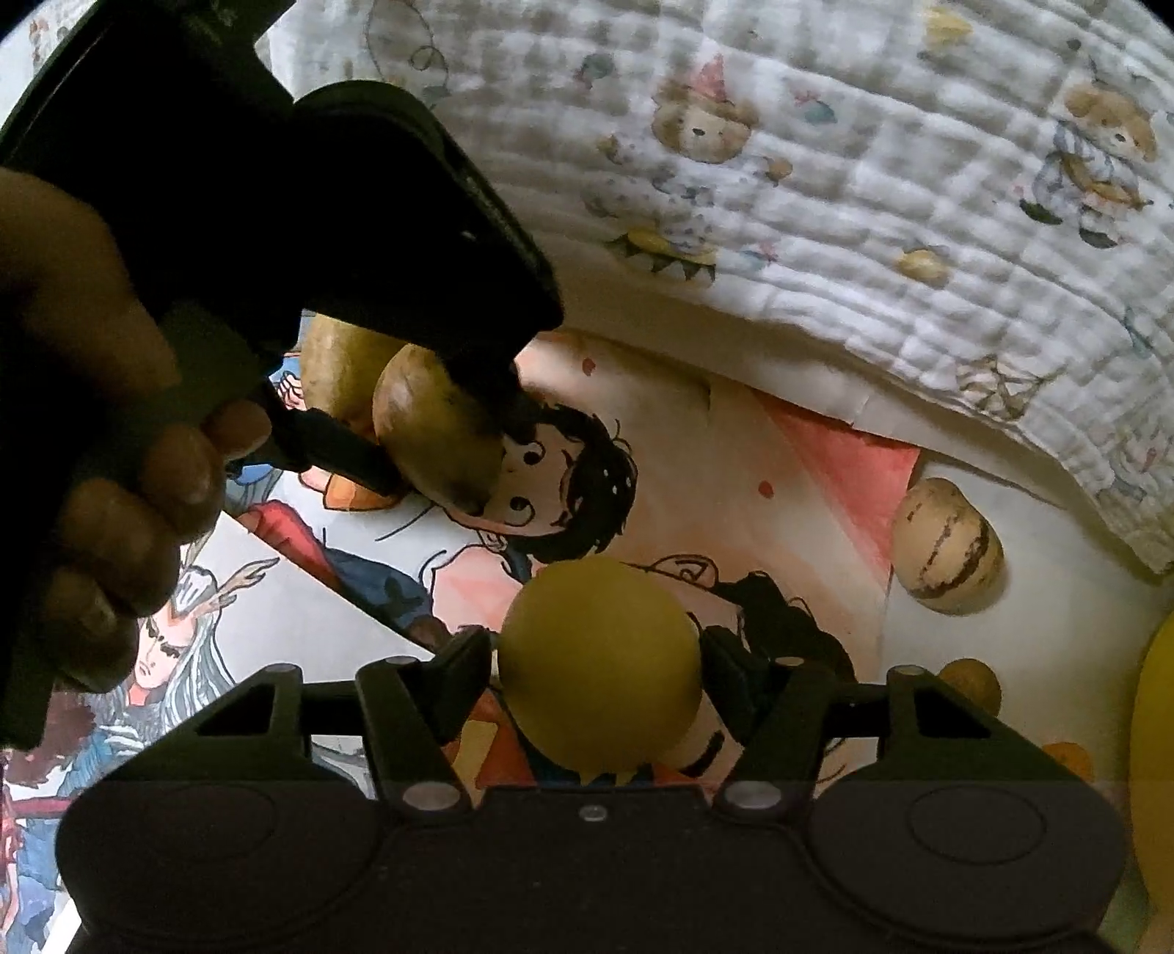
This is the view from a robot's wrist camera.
To crop this photo so the small orange-brown fruit at (973, 683) stays in but the round yellow-green fruit at (599, 661) is cut off, which side should I trim from, left or right? Left
If you read the photo like a line of English text, does the white quilted cloth at (844, 184) come after or before the middle? After
When the pale striped fruit at (947, 547) is pulled away from the round yellow-green fruit at (599, 661), which side of the pale striped fruit at (947, 547) goes first, right or left? Right
